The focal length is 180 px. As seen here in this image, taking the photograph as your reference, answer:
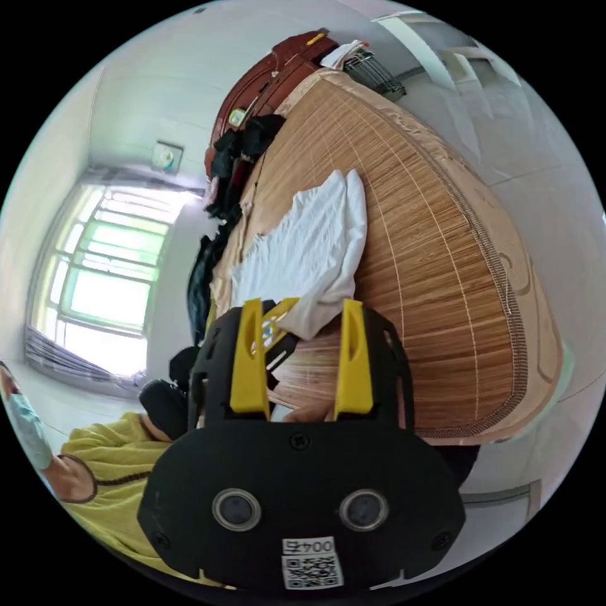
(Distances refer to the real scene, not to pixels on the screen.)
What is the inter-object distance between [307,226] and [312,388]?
0.479 metres

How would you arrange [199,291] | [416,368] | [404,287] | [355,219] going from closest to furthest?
[416,368] < [404,287] < [355,219] < [199,291]

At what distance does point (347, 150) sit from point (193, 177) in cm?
405.5

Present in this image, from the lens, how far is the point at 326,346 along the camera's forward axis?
365 millimetres

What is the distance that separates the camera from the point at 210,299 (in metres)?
1.397

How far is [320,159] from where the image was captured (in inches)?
23.48

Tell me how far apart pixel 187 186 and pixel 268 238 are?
391.6cm

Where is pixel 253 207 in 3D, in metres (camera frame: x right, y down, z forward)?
(-0.379, -0.773, 1.224)

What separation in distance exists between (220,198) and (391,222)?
2310 millimetres

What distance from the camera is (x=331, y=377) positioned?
0.323 m

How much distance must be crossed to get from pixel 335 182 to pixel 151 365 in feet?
11.718

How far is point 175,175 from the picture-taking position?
101.08 inches

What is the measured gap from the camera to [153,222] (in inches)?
103.71

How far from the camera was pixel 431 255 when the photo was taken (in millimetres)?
244

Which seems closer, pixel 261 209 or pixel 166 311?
pixel 261 209

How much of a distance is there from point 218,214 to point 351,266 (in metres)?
2.327

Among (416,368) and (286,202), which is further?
(286,202)

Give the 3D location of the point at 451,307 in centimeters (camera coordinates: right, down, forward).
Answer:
(21.0, 0.0, 19.9)

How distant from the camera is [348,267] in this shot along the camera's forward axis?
1.159 feet

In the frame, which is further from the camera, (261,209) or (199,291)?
(199,291)

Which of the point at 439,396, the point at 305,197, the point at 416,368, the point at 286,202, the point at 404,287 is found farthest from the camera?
the point at 286,202

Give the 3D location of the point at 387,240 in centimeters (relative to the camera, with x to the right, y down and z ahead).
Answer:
(17.3, -13.5, 32.1)

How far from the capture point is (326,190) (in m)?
0.477
